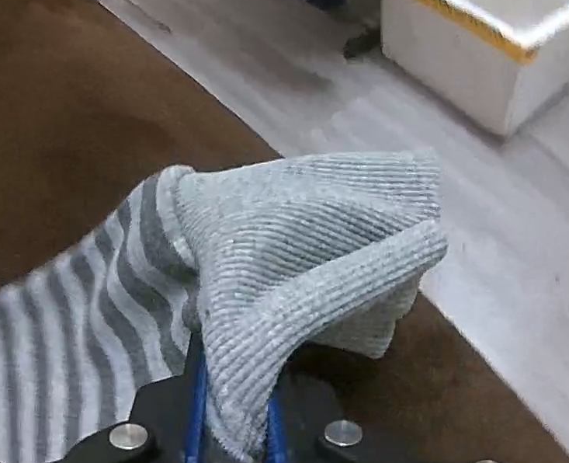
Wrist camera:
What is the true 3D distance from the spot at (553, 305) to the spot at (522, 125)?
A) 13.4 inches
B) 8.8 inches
A) 13.4 inches
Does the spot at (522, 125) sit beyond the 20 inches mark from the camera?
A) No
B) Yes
B) Yes
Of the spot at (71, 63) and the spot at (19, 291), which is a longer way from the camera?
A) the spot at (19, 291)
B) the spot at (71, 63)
B) the spot at (71, 63)
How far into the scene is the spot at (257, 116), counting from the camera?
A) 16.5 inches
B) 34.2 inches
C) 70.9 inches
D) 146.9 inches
B) 34.2 inches
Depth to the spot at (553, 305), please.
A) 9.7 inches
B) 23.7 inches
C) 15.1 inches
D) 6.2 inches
B) 23.7 inches
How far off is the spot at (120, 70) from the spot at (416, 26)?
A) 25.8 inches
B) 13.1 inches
A) 25.8 inches
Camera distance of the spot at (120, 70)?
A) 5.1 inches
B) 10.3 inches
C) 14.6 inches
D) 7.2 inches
B) 10.3 inches
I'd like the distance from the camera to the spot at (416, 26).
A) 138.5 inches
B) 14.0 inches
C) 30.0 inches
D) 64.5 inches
C) 30.0 inches
